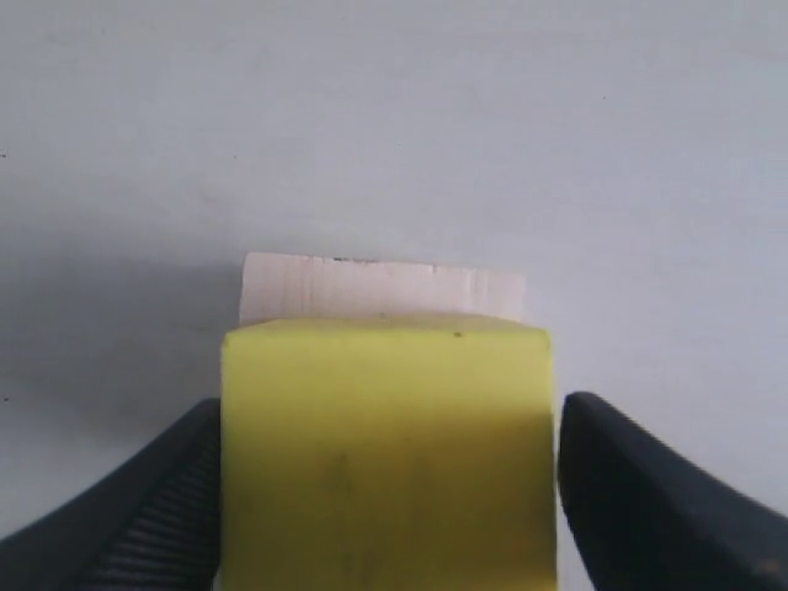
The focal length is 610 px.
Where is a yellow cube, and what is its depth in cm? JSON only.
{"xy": [387, 462], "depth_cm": 9.8}
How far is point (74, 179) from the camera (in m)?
0.254
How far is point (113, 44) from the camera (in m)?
0.256
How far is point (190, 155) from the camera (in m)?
0.254
